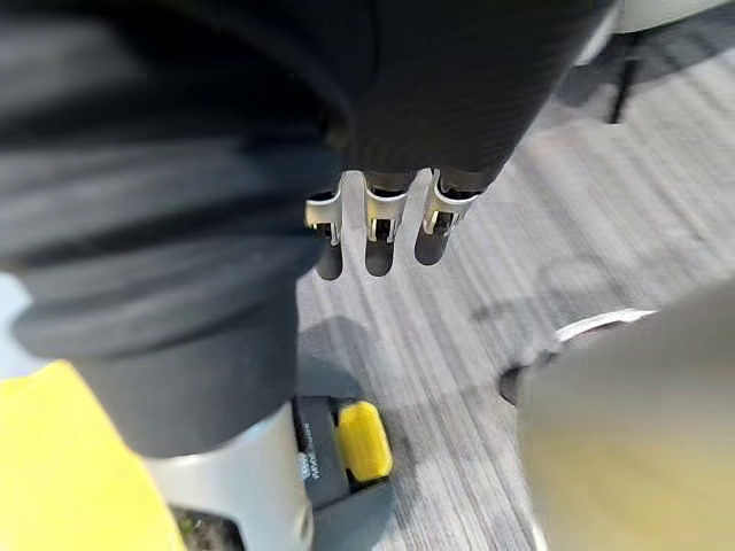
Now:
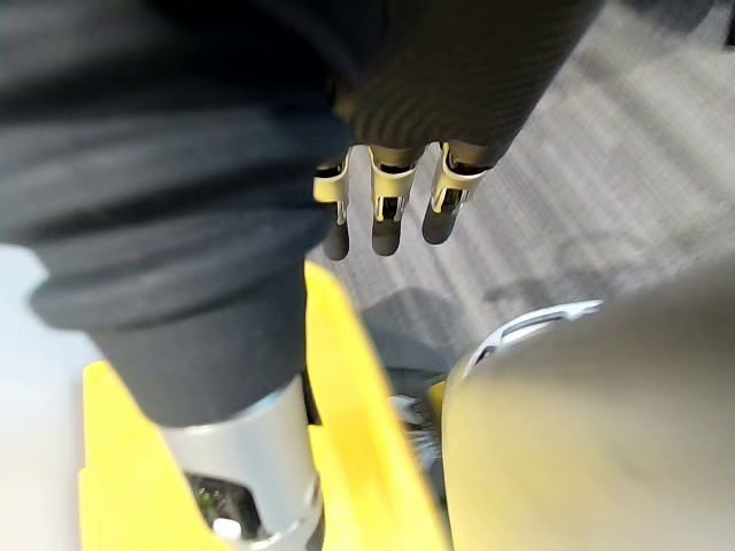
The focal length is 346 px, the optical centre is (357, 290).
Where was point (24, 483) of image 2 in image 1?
out of view
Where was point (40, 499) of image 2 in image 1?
out of view
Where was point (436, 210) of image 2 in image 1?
on the gripper
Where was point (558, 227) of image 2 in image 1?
[459, 271]
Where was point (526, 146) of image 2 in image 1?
hidden
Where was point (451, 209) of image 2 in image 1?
on the gripper
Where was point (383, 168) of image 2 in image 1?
on the gripper
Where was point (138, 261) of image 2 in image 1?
on the gripper
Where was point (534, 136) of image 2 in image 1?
hidden
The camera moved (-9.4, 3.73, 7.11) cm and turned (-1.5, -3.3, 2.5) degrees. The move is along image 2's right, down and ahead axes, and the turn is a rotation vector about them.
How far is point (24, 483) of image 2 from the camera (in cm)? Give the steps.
In image 1: out of view, so can't triangulate
Depth by eye ~ 31.5 cm
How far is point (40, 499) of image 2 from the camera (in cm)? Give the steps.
In image 1: out of view, so can't triangulate
Depth by eye ~ 31.9 cm
